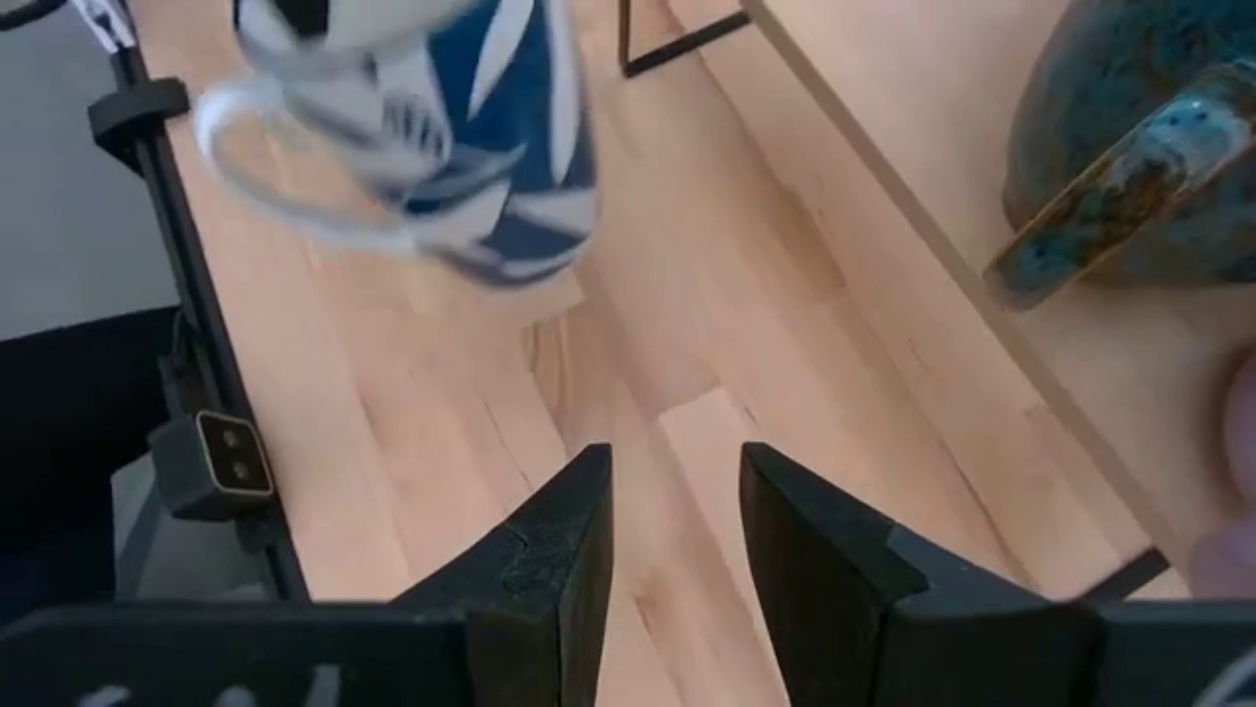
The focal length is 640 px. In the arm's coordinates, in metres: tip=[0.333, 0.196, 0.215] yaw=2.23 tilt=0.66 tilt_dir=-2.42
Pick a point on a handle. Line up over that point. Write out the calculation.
Handle: at (1192, 138)
Going straight down, the gripper lands at: (666, 524)
Offset right in the picture ≈ 0.090 m
Offset up in the picture ≈ 0.054 m
Picture right, in the arm's axes = (cos(yaw), sin(yaw)) = (cos(2.23), sin(2.23)) = (-0.612, 0.790)
Picture up, in the arm's axes = (-sin(yaw), cos(yaw)) = (-0.790, -0.612)
Move = offset right · picture right + offset up · picture up = 0.090 · (-0.612, 0.790) + 0.054 · (-0.790, -0.612) = (-0.098, 0.038) m
Goal = tip + move = (0.333, 0.196) + (-0.098, 0.038) = (0.235, 0.234) m
Distance to move = √((-0.098)² + 0.038²) = 0.105 m
Lined up before moving (within 0.02 m)? 0.105 ≥ 0.02, so no
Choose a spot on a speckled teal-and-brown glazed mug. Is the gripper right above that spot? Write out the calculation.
Speckled teal-and-brown glazed mug: at (1131, 160)
Going straight down, the gripper lands at: (666, 524)
Offset right in the picture ≈ 0.082 m
Offset up in the picture ≈ 0.053 m
Picture right, in the arm's axes = (cos(yaw), sin(yaw)) = (cos(2.23), sin(2.23)) = (-0.612, 0.790)
Picture up, in the arm's axes = (-sin(yaw), cos(yaw)) = (-0.790, -0.612)
Move = offset right · picture right + offset up · picture up = 0.082 · (-0.612, 0.790) + 0.053 · (-0.790, -0.612) = (-0.092, 0.032) m
Goal = tip + move = (0.333, 0.196) + (-0.092, 0.032) = (0.241, 0.228) m
Distance to move = √((-0.092)² + 0.032²) = 0.097 m
Lined up (within 0.02 m)? 0.097 ≥ 0.02, so no
